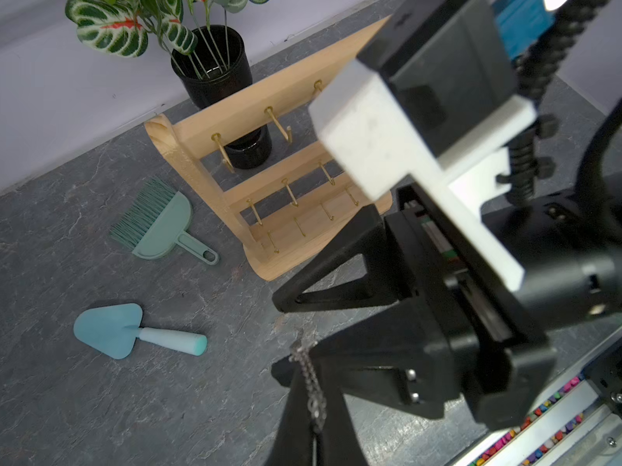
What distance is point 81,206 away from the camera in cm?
47.3

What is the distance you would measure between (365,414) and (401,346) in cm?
32.0

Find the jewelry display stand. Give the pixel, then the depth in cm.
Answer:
[239, 107], 17.2 cm

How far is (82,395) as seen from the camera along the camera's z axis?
374mm

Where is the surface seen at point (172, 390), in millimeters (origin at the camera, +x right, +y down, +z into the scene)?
(-196, 208, 369)

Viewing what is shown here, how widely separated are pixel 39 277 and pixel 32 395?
0.169 meters

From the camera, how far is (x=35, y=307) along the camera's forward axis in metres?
0.418

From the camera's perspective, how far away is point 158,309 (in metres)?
0.406

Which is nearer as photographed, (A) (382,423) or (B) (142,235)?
(A) (382,423)

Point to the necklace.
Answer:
(313, 391)

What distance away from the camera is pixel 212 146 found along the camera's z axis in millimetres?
181

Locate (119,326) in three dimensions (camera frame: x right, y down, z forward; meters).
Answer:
(-0.288, 0.132, 0.392)

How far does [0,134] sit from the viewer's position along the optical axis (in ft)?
1.482

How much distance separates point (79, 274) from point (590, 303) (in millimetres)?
592

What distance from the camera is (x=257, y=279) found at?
0.411m

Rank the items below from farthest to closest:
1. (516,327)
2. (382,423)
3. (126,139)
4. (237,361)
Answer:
(126,139)
(237,361)
(382,423)
(516,327)

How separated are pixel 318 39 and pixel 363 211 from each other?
0.585 metres

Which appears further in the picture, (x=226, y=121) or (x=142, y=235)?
(x=142, y=235)

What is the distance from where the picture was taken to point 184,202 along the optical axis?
1.486 feet
